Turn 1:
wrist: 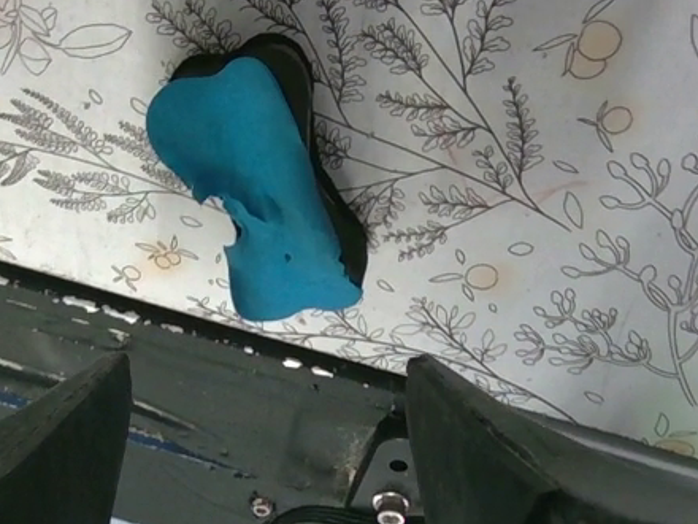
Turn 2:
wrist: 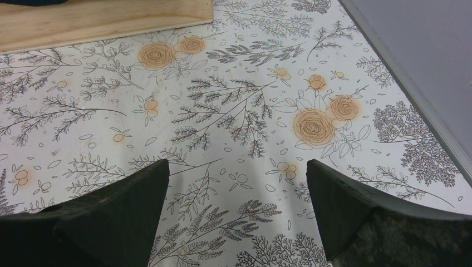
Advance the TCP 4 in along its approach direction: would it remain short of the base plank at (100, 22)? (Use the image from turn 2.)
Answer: Yes
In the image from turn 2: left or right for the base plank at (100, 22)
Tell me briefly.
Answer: For the base plank at (100, 22), it's left.
